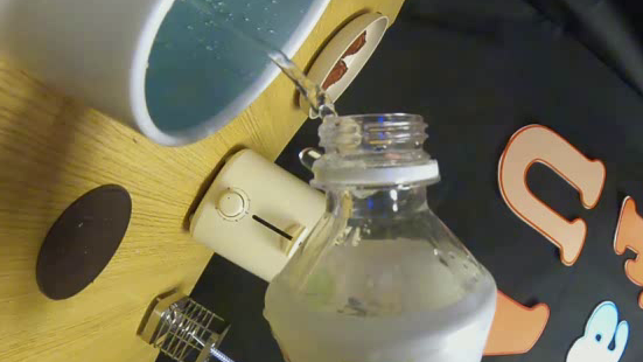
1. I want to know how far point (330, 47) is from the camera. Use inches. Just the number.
19.7
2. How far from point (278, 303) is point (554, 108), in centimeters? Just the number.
95.3
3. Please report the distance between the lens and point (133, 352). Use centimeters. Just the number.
50.5
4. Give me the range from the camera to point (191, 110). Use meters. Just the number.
0.132
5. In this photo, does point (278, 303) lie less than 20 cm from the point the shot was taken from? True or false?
True.
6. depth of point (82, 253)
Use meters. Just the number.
0.291
